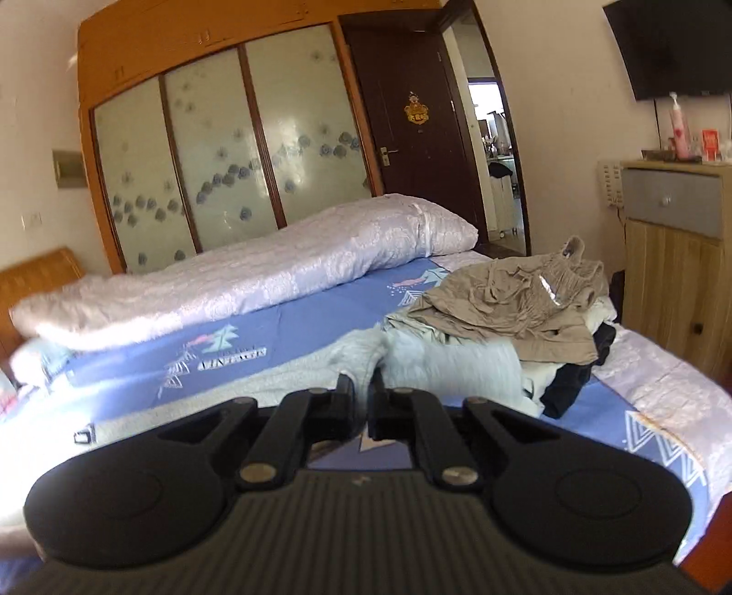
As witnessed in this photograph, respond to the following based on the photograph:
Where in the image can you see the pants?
(362, 355)

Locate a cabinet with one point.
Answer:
(673, 256)

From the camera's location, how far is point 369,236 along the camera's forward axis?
98.7 cm

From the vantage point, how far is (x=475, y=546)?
0.125 feet

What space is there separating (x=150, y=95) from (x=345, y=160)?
159.1 cm

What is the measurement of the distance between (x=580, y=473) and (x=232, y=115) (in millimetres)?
2542

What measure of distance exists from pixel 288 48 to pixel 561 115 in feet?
6.076

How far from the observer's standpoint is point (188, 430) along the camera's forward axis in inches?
2.75

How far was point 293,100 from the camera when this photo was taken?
2.074m

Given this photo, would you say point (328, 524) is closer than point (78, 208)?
Yes

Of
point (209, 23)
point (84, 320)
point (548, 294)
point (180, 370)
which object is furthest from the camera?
point (209, 23)

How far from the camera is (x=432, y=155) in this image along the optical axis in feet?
8.241

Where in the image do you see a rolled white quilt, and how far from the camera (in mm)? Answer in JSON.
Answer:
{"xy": [256, 279], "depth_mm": 975}

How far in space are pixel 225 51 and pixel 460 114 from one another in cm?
195.1

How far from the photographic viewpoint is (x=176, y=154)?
6.724 ft

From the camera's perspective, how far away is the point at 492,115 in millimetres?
2758

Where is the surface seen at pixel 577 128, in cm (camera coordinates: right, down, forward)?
(108.9, -81.9, 128.9)

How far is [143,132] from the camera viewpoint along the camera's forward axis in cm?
193.7

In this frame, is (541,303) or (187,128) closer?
(541,303)

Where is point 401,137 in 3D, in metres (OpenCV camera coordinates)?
(0.336, -1.198, 2.405)
